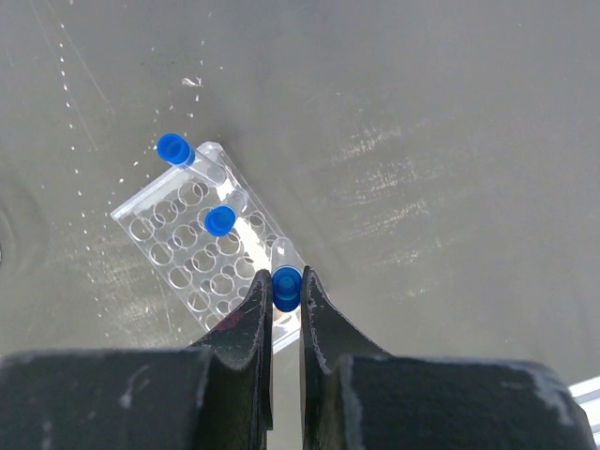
Q: Pick the nearer of point (282,389) and point (483,223).
A: Point (282,389).
Q: Find the depth of point (59,187). In cm, please.
A: 25.1 cm.
Q: How distant is point (476,277) from point (282,389), in cm?
A: 23.1 cm.
